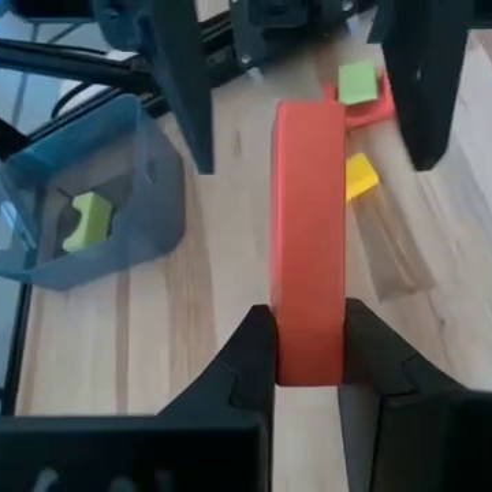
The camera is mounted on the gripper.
Input: which is deeper the green block at (358, 74) or the red bar block at (310, 120)
Return JSON.
Output: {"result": "green block"}
Input: How long is the red bar block at (310, 120) at its longest point (centimetres)? Return JSON.
Output: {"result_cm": 6.2}
Input: Width across the green block at (358, 74), please. Answer in centimetres. Return JSON.
Output: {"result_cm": 2.9}
